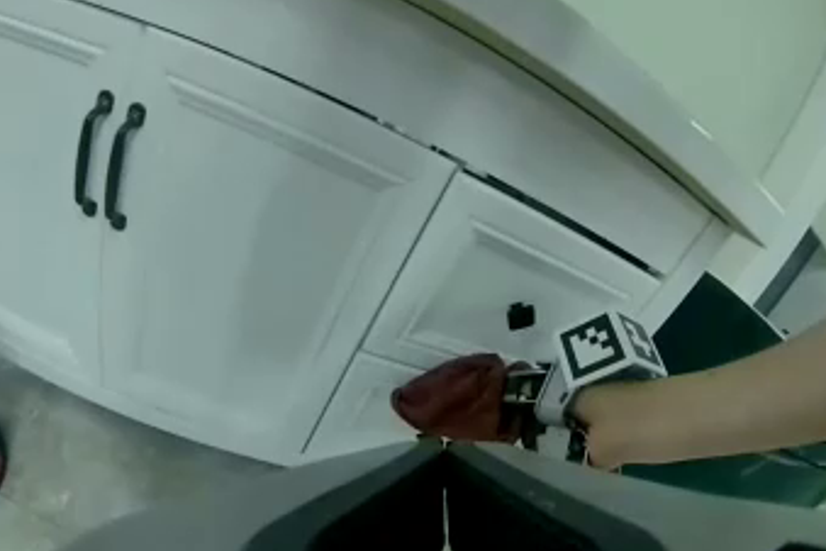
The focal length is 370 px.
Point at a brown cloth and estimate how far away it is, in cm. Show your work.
Pixel: (459, 398)
Edge pixels: (393, 398), (500, 398)
Apparent span = 500 - 393 = 107 px
Actual span ≈ 12.2 cm
Distance from the camera = focal length × actual span / apparent span = 370 × 12.2 / 107 = 42.2 cm
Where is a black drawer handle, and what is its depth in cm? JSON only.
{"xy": [132, 113], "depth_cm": 23.5}
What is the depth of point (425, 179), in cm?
30.0
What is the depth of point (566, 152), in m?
0.30
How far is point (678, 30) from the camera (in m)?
0.77
